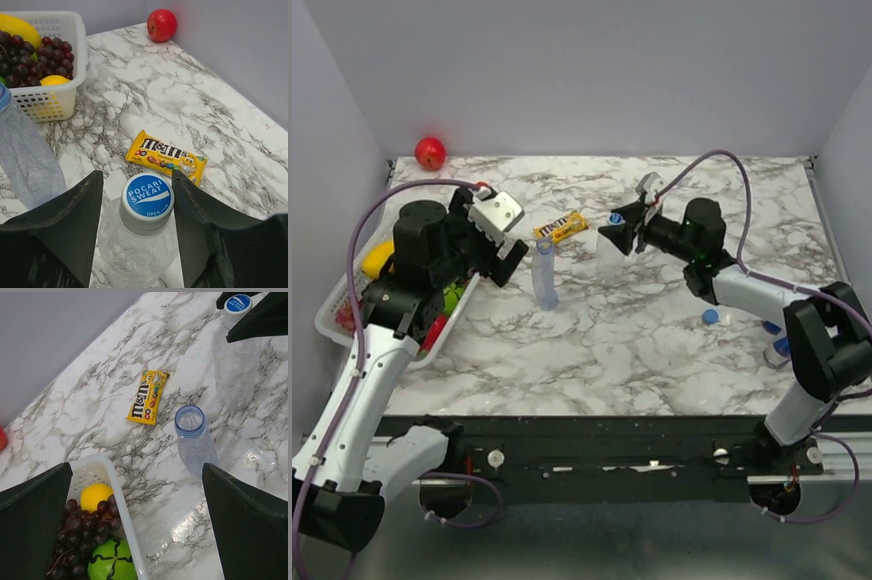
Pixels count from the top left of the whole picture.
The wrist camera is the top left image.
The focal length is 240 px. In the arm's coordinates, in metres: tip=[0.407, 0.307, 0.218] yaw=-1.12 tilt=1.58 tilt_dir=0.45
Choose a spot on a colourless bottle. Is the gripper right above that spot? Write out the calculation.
Colourless bottle: pixel (138, 249)
Spot straight below the gripper: (127, 262)
Gap right in the picture ≈ 0.004 m
Gap up in the picture ≈ -0.036 m (as if seen from straight overhead; perspective puts the point's pixel above the landing spot)
Picture right, in the arm's axes = (cos(yaw), sin(yaw)) = (cos(-1.12), sin(-1.12)) = (0.436, -0.900)
Picture up, in the arm's axes = (-sin(yaw), cos(yaw)) = (0.900, 0.436)
Move = gap right * picture right + gap up * picture up = 0.004 * (0.436, -0.900) + (-0.036) * (0.900, 0.436) = (-0.031, -0.019) m
Target = tip + move = (0.407, 0.307) + (-0.031, -0.019) = (0.376, 0.288) m
Distance to move = sqrt((-0.031)^2 + (-0.019)^2) = 0.036 m
Lined up (within 0.02 m)? 0.036 >= 0.02, so no
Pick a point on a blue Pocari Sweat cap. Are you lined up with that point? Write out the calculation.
Blue Pocari Sweat cap: pixel (147, 195)
Spot straight below the gripper: (127, 262)
Gap right in the picture ≈ 0.005 m
Gap up in the picture ≈ -0.021 m (as if seen from straight overhead; perspective puts the point's pixel above the landing spot)
Picture right, in the arm's axes = (cos(yaw), sin(yaw)) = (cos(-1.12), sin(-1.12)) = (0.436, -0.900)
Picture up, in the arm's axes = (-sin(yaw), cos(yaw)) = (0.900, 0.436)
Move = gap right * picture right + gap up * picture up = 0.005 * (0.436, -0.900) + (-0.021) * (0.900, 0.436) = (-0.017, -0.014) m
Target = tip + move = (0.407, 0.307) + (-0.017, -0.014) = (0.390, 0.293) m
Distance to move = sqrt((-0.017)^2 + (-0.014)^2) = 0.022 m
Lined up (within 0.02 m)? 0.022 >= 0.02, so no
